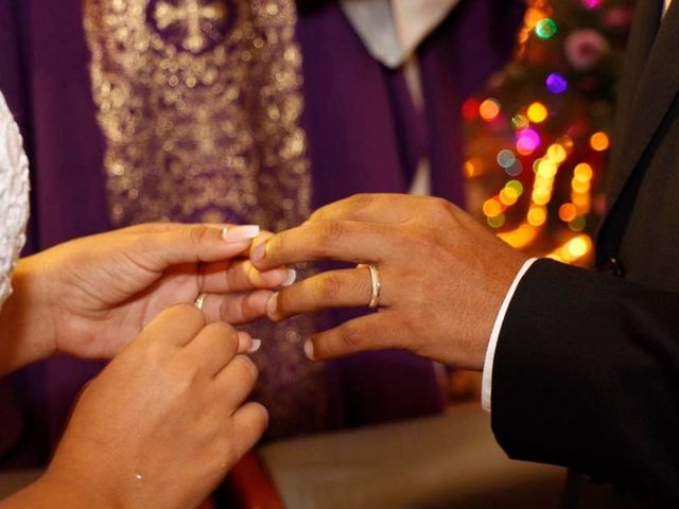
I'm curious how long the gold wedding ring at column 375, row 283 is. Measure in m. ~0.022 m
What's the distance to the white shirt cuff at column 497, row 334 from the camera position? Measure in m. ~0.713 m
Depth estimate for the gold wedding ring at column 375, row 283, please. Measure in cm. ~73.0 cm
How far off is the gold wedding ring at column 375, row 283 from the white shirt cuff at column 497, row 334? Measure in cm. ~6.7 cm
